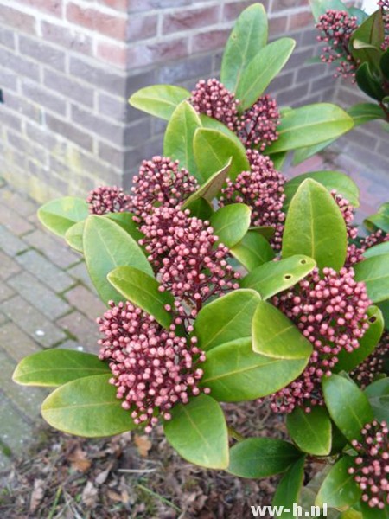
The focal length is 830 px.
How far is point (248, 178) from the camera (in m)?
0.703
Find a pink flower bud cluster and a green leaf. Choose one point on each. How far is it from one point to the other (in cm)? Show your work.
Pink flower bud cluster: pixel (322, 329), depth ≈ 59.4 cm
Green leaf: pixel (246, 372), depth ≈ 60.1 cm
Difference in the image plane ≈ 6.2 cm
Depth difference = 60.1 - 59.4 = 0.7 cm
Distance = sqrt(difference in the image plane^2 + depth difference^2) = sqrt(6.2^2 + 0.7^2) = 6.2 cm
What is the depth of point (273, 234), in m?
0.720
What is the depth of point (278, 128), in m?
0.853
